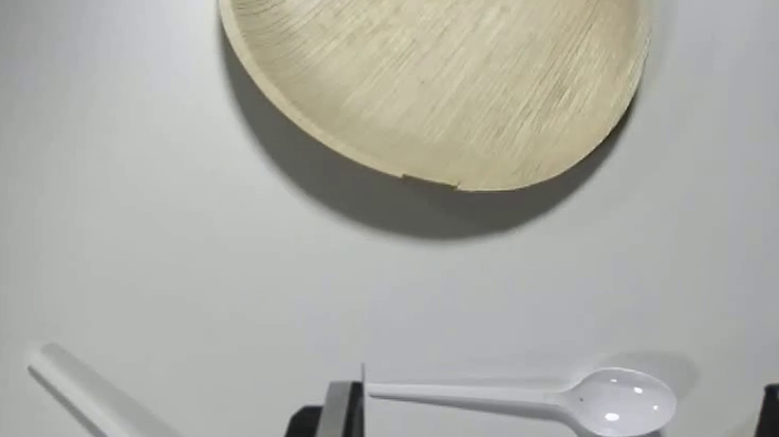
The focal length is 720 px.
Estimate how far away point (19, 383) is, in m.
0.37
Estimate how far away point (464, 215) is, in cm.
41.1
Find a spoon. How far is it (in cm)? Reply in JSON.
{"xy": [531, 399], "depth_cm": 39.5}
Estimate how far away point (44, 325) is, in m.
0.37
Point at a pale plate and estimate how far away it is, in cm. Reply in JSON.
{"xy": [434, 67], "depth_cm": 42.2}
